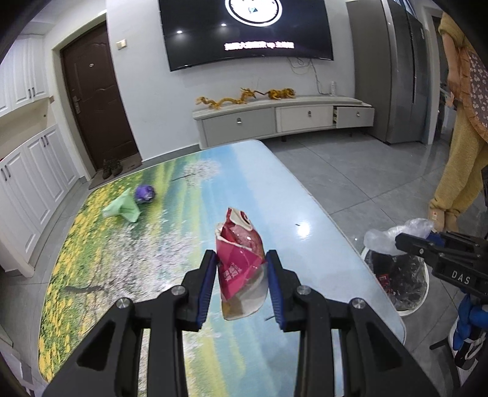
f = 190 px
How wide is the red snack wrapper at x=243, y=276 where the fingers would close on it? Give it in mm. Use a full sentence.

Width-wise, the red snack wrapper at x=243, y=276 comes in at 27 millimeters.

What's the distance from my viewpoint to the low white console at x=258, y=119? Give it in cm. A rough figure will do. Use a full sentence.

Measured from the camera, the low white console at x=258, y=119 is 135 centimeters away.

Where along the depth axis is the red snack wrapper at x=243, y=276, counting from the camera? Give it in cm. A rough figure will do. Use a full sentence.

Along the camera's viewing axis, the red snack wrapper at x=243, y=276 is 10 centimeters out.

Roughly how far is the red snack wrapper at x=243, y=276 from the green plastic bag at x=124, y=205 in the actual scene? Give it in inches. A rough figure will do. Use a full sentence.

Between the red snack wrapper at x=243, y=276 and the green plastic bag at x=124, y=205, the distance is 13 inches.

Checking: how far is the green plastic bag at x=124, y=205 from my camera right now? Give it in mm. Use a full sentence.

Looking through the camera, the green plastic bag at x=124, y=205 is about 317 millimeters away.

